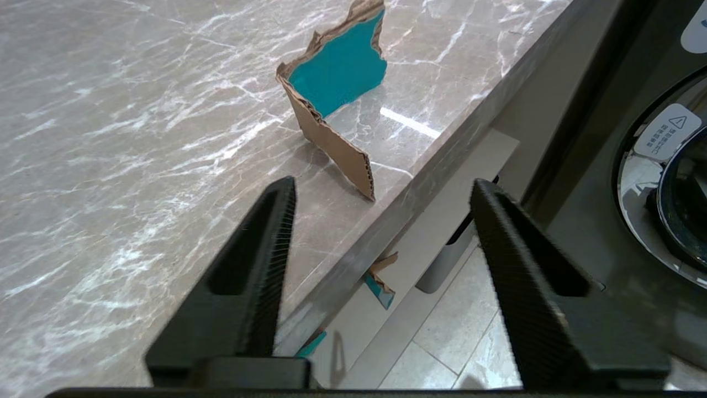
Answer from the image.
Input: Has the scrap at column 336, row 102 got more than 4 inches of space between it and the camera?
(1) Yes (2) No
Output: (1)
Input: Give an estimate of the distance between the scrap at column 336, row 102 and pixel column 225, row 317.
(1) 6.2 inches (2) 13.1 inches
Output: (1)
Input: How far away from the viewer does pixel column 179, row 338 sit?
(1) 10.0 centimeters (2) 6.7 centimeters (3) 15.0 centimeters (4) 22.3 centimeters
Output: (2)
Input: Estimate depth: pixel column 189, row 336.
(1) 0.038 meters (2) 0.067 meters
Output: (2)
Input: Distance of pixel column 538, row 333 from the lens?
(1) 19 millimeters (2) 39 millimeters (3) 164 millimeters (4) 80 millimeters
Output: (4)
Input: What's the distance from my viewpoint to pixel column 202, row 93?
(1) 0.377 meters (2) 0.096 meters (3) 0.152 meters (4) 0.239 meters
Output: (4)
